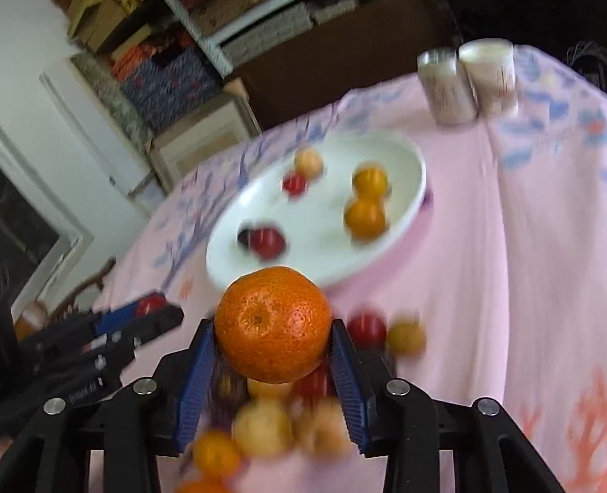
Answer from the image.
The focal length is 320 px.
I want to know how far the round pebbled orange mandarin seen at (272, 324) is from the camera.

Approx. 0.102 metres.

When you look at this photo, can you tell me which of the two, the spot at (332, 329) or the spot at (425, 149), is positioned farther away from the camera that took it?

The spot at (425, 149).

For the log: distance between the round pebbled orange mandarin seen at (272, 324) and the spot at (425, 149)?

Approx. 0.332 metres.

